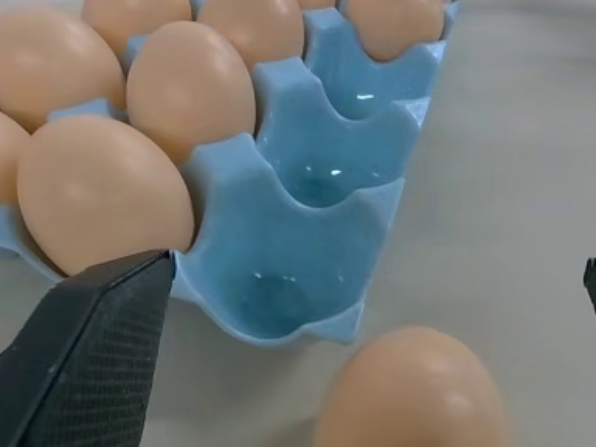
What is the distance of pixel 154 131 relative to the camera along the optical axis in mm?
180

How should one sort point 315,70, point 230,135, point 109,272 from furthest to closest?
point 315,70
point 230,135
point 109,272

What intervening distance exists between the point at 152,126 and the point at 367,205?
0.068m

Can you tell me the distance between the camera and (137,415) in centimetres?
8.6

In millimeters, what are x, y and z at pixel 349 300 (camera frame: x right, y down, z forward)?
(13, 19, 150)

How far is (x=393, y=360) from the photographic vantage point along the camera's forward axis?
11.7 cm

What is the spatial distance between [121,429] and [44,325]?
0.059ft

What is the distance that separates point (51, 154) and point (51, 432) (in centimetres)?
9.5

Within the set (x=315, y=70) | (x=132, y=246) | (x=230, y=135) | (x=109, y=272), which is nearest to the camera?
(x=109, y=272)

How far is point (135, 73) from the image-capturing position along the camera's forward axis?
18.2cm

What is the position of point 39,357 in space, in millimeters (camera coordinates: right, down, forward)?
(-27, 14, 66)

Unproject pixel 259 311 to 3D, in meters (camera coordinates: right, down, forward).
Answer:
(-0.010, 0.023, 0.160)

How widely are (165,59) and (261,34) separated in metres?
0.044

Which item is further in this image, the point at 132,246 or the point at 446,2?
the point at 446,2

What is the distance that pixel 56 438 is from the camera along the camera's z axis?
63mm

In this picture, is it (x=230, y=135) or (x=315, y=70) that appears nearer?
(x=230, y=135)

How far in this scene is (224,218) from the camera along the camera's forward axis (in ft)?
0.517

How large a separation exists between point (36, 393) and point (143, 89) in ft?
0.433

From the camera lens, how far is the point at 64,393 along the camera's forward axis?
64mm

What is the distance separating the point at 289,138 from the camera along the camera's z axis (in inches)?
7.67

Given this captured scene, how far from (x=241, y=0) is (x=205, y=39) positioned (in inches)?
1.54

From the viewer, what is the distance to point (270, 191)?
16.3 centimetres

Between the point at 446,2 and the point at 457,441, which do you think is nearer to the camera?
the point at 457,441
